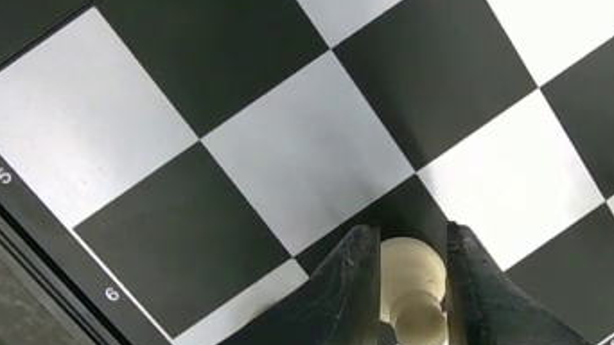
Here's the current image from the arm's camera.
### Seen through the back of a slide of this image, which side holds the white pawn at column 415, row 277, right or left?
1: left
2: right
1: left

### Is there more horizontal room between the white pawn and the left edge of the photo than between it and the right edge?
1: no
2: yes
2: yes

